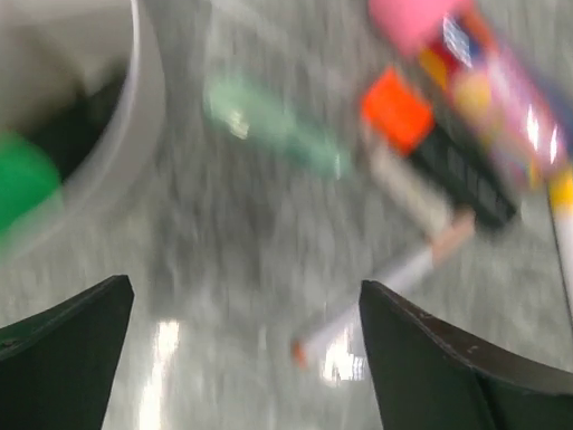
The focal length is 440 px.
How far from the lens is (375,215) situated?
0.808 ft

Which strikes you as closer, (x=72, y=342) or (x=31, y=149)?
(x=72, y=342)

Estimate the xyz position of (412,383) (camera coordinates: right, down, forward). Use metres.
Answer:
(0.028, 0.038, 0.098)

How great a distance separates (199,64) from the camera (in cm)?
23.5

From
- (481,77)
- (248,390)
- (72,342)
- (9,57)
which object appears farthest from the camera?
(248,390)

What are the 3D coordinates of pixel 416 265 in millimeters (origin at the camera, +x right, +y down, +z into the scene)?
(73, 28, 249)

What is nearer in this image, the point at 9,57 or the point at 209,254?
the point at 9,57

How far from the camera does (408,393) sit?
3.97 inches

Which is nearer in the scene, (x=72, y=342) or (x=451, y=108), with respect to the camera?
(x=72, y=342)

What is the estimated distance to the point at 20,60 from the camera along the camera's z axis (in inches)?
5.61

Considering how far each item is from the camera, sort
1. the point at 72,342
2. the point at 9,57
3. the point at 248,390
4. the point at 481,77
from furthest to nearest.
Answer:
1. the point at 248,390
2. the point at 481,77
3. the point at 9,57
4. the point at 72,342

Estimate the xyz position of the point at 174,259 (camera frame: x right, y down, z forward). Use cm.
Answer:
(-6.0, 2.4, 23.1)

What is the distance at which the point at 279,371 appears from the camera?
23.8 cm

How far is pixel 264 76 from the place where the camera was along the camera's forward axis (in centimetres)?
23.9

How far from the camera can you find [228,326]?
23.5 cm

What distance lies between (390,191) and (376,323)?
0.427 feet

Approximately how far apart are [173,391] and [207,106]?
0.501 ft

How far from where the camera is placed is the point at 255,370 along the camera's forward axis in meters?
0.236

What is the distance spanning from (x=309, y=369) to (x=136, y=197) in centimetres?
13.3

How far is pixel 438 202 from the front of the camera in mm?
248

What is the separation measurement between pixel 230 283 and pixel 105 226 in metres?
0.073

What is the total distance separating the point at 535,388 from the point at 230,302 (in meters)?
0.186

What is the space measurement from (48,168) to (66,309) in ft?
0.191
